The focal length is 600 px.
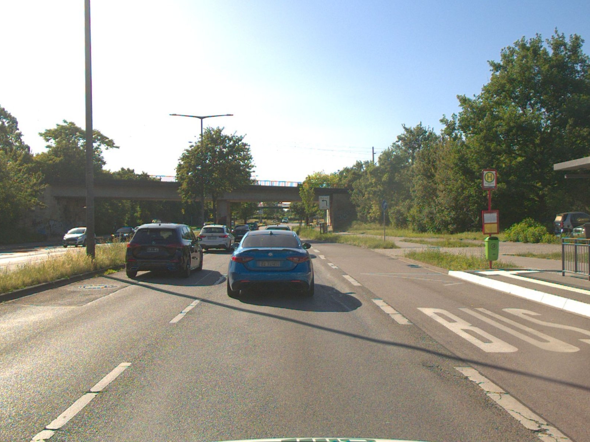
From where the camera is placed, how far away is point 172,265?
16.2 metres

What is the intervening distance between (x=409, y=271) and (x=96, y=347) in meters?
14.6

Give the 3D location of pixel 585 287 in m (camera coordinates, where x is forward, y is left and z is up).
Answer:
(13.16, -6.43, -1.41)

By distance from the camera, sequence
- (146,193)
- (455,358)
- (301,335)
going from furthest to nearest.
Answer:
(146,193) > (301,335) > (455,358)

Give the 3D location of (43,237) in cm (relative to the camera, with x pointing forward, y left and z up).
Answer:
(6111, 2574, -160)

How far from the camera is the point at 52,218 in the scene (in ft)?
205

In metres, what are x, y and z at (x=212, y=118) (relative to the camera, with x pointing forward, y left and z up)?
(60.72, 8.39, 9.97)

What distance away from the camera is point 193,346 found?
7.64 meters

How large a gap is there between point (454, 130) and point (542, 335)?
118 ft

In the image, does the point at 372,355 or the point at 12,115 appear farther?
the point at 12,115

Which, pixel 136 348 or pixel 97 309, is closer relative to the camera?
pixel 136 348

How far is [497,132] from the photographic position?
40.1 meters

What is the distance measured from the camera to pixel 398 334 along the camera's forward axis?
8.62 metres

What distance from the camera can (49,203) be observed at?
202 ft

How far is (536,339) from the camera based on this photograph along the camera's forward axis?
8323mm

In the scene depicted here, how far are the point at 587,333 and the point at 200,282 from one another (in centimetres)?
1039

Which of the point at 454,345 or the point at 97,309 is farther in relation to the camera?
the point at 97,309

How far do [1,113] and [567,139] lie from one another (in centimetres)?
6409

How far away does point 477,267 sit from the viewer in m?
19.7

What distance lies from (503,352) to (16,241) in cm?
5358

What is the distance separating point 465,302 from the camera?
40.6ft

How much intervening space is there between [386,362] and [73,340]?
418 cm

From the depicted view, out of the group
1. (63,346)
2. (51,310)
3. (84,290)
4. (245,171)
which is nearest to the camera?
(63,346)
